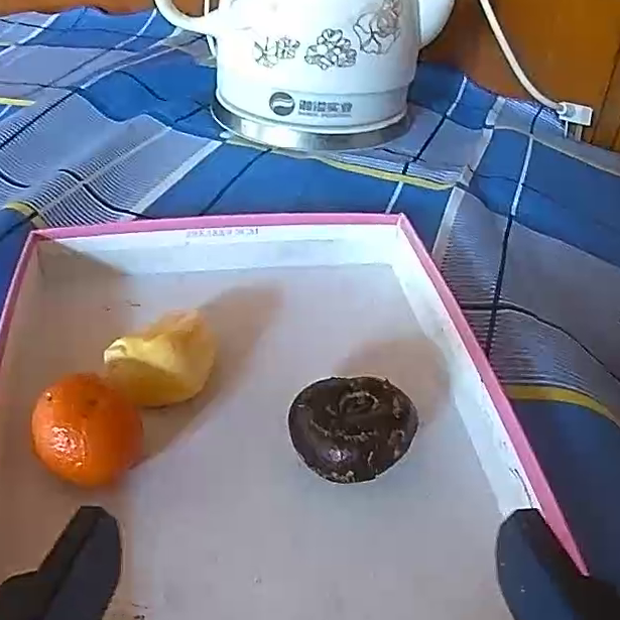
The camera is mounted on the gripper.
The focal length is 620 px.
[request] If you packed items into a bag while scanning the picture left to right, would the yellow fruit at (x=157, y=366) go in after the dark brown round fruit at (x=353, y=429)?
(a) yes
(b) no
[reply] (b) no
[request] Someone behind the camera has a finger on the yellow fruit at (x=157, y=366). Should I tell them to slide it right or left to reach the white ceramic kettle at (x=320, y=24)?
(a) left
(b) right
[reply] (b) right
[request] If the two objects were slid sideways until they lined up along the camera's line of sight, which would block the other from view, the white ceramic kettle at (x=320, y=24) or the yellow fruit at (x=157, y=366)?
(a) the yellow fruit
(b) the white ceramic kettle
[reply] (a) the yellow fruit
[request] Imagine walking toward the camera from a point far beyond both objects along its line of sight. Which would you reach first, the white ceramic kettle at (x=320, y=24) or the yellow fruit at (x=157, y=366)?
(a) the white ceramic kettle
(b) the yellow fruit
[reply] (a) the white ceramic kettle
